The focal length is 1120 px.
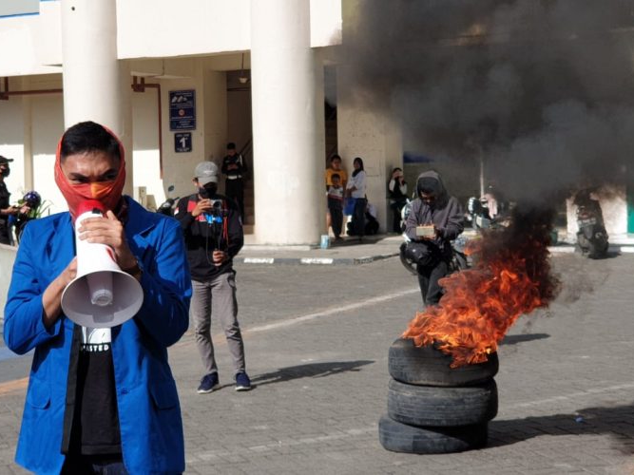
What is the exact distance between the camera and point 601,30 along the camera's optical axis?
6.63 m

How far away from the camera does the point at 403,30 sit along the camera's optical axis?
7003 mm

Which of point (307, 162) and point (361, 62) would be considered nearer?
point (361, 62)

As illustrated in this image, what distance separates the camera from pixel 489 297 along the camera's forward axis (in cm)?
733

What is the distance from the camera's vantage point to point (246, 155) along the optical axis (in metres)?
29.0

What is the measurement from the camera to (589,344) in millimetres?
11428

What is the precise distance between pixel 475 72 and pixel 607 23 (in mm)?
816

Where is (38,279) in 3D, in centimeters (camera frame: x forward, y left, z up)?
(377, 94, -14)

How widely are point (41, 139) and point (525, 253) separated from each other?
77.6 ft

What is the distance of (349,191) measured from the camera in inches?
941

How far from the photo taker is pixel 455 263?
38.3ft

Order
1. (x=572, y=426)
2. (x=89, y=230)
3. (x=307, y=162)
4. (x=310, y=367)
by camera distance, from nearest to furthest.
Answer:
1. (x=89, y=230)
2. (x=572, y=426)
3. (x=310, y=367)
4. (x=307, y=162)

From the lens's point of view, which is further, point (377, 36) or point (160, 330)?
point (377, 36)

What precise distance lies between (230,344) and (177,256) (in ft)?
18.9

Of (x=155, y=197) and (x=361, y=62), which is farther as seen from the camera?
(x=155, y=197)

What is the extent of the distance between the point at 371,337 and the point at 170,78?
16566 millimetres

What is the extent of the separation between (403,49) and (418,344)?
1878mm

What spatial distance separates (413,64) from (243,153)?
22046 mm

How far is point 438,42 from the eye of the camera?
6.99 metres

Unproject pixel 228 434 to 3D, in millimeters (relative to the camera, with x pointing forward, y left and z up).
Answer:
(7765, 613, -1368)

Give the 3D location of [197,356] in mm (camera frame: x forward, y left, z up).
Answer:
(11177, 1196, -1192)

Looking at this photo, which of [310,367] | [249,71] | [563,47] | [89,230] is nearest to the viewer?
[89,230]

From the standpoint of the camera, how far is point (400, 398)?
7.19 meters
